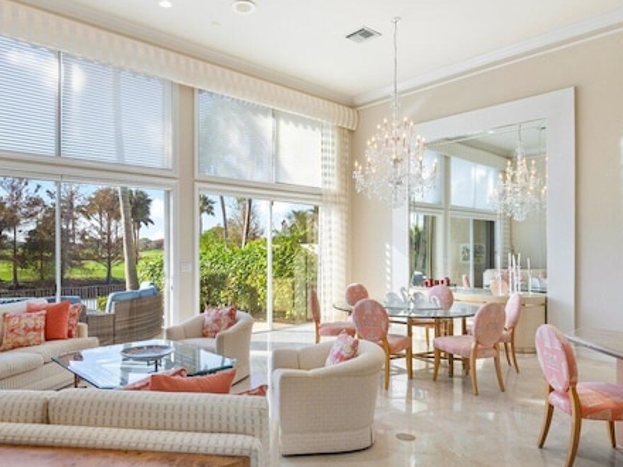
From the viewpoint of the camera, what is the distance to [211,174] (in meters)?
6.54

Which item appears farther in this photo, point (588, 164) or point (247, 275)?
point (247, 275)

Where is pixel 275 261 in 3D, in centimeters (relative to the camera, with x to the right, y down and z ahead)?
(-61, 46, 757)

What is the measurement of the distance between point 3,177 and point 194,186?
7.60 feet

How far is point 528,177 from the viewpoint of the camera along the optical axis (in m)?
6.58

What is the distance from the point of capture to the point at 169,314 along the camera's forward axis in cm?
597

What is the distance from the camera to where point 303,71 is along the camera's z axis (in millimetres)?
7170

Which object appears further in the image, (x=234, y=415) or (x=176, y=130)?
(x=176, y=130)

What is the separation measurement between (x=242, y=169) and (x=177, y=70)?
1.70 m

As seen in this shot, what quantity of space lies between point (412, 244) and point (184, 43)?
4.55 m

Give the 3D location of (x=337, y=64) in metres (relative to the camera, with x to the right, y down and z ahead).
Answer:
(0.35, -2.46, 6.95)

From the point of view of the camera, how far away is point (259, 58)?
664cm

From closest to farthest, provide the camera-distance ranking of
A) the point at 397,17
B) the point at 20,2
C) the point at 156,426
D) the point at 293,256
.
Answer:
the point at 156,426 → the point at 20,2 → the point at 397,17 → the point at 293,256

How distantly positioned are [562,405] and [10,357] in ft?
13.6

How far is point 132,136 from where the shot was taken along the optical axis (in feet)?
18.7

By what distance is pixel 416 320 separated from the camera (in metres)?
6.03

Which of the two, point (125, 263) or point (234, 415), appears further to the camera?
point (125, 263)

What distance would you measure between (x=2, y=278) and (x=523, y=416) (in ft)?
17.1

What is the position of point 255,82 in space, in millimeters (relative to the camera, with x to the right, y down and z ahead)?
(-841, -2199, 6838)

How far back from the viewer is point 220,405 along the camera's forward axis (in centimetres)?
169

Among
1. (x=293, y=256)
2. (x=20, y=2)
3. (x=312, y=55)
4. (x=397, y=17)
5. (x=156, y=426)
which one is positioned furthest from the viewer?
(x=293, y=256)

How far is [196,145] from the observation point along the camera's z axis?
630 centimetres

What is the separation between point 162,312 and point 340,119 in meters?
4.46
